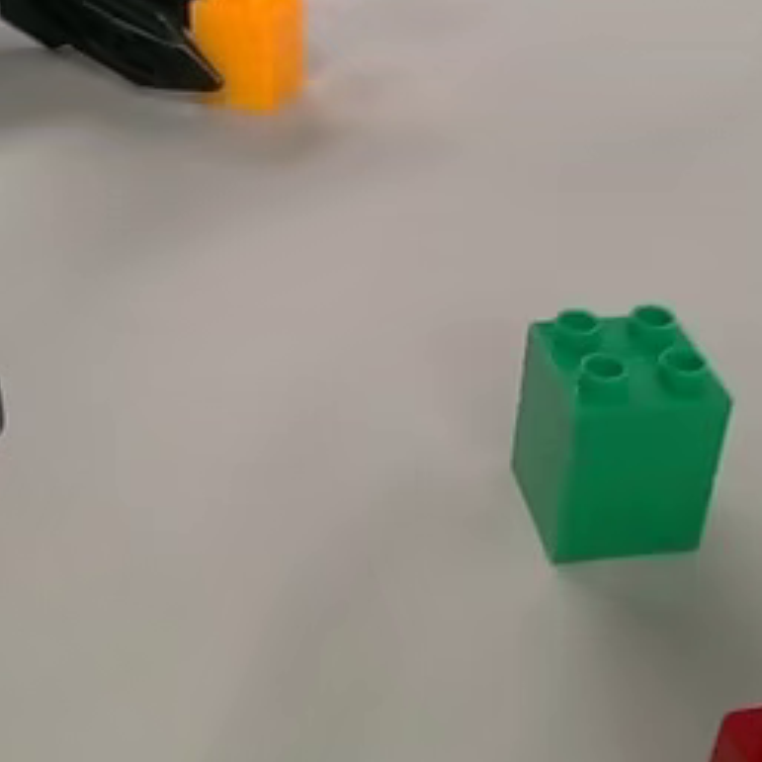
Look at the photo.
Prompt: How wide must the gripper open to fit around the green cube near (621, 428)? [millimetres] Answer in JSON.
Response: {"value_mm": 44}

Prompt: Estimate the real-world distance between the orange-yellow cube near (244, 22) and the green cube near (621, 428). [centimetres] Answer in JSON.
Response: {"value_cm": 24.7}

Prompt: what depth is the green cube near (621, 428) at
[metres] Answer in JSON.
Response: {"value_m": 0.216}

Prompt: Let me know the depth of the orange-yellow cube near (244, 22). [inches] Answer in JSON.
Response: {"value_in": 16.2}

